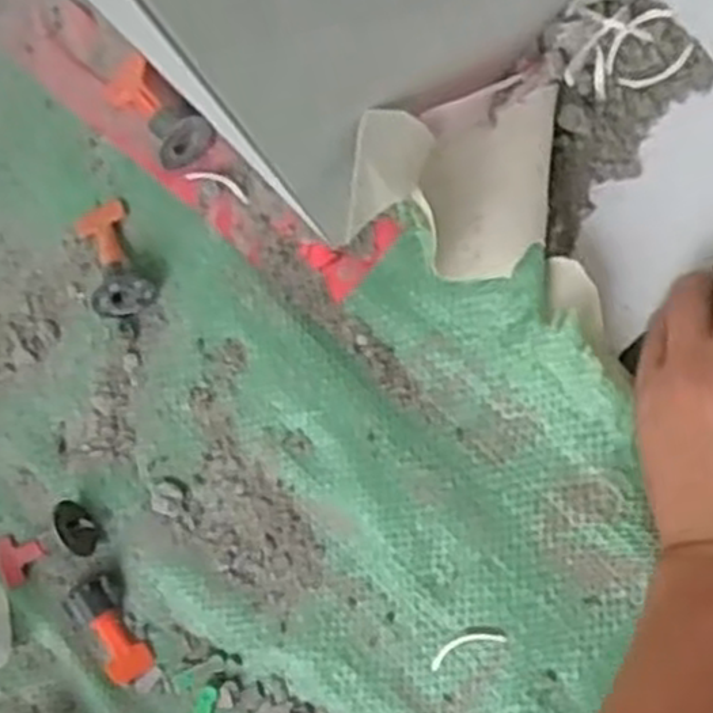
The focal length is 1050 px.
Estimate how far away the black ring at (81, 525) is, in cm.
53.9
